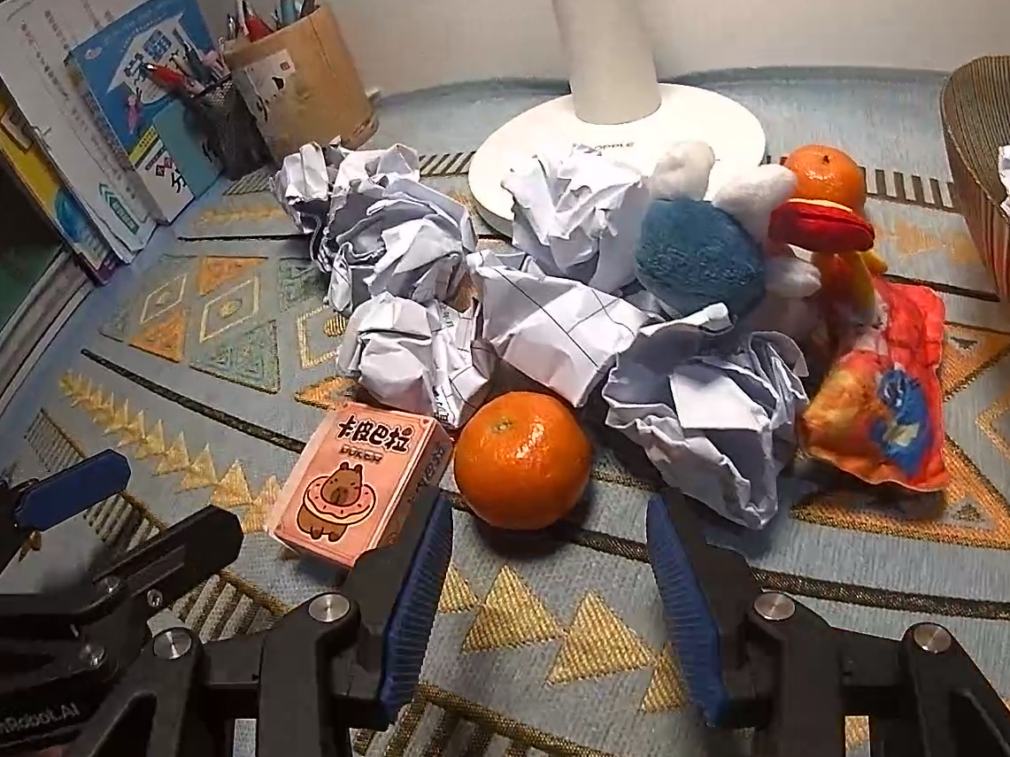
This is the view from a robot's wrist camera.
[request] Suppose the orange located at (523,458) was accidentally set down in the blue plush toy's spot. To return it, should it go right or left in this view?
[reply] left
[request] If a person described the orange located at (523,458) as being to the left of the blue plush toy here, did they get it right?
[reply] yes
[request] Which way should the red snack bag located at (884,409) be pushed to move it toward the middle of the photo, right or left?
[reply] left
